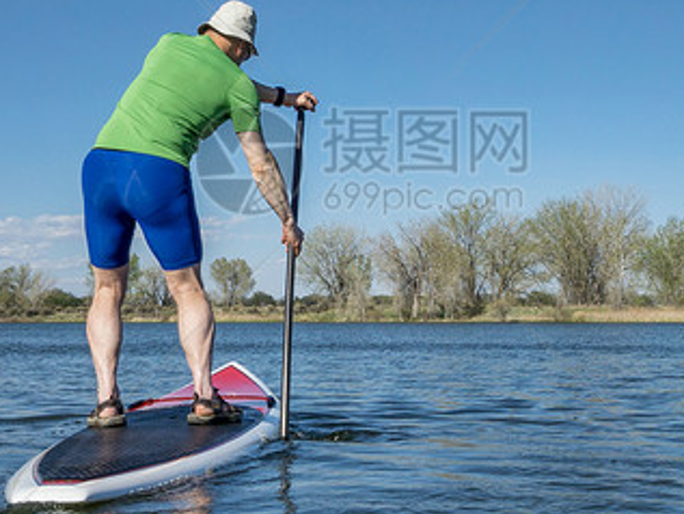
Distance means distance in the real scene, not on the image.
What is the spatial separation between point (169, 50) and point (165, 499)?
275 cm

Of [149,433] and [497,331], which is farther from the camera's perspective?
[497,331]

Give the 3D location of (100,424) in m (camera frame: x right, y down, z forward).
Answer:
(-1.60, 1.10, 7.22)

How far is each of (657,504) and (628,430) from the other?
348 cm

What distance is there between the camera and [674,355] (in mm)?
25345

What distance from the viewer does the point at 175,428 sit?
24.1 feet

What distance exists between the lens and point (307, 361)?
77.9 ft

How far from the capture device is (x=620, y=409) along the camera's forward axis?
434 inches

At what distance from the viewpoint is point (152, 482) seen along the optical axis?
19.8ft

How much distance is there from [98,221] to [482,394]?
24.8 feet

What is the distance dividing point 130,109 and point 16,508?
2535mm

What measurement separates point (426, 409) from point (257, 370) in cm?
1260

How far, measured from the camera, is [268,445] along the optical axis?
7.72m

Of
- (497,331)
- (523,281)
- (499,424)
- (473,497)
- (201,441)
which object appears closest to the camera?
(473,497)

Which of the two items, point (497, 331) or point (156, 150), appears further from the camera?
point (497, 331)

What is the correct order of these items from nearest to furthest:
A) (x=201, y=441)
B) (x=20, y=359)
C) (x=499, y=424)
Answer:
(x=201, y=441), (x=499, y=424), (x=20, y=359)

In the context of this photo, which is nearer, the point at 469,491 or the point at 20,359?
the point at 469,491

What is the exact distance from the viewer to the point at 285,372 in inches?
341

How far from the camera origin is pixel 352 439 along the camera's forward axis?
847cm

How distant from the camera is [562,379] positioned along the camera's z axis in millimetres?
16370

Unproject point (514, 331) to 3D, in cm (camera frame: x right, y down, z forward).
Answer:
(853, 361, 5288)

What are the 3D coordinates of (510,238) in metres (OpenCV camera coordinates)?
(12.10, -1.39, 76.34)

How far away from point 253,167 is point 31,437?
135 inches
